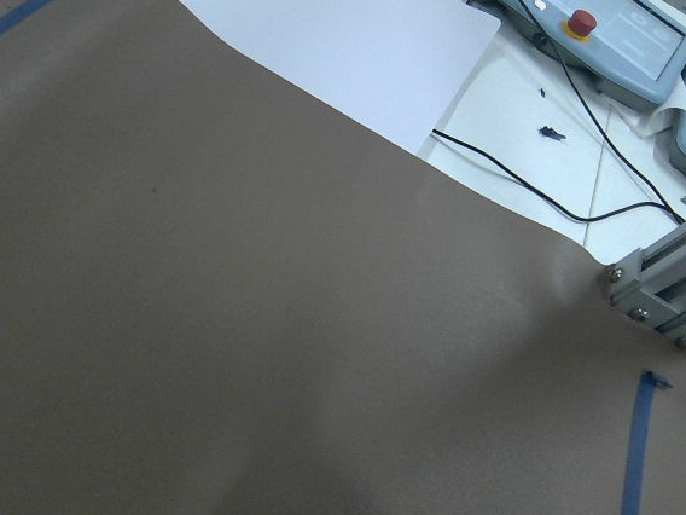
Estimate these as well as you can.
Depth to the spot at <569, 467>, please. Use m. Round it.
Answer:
0.27 meters
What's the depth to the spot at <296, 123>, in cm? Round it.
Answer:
33 centimeters
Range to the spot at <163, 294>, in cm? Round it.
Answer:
25 centimeters
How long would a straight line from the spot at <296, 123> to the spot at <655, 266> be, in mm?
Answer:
215 millimeters
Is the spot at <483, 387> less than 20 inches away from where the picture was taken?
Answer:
yes
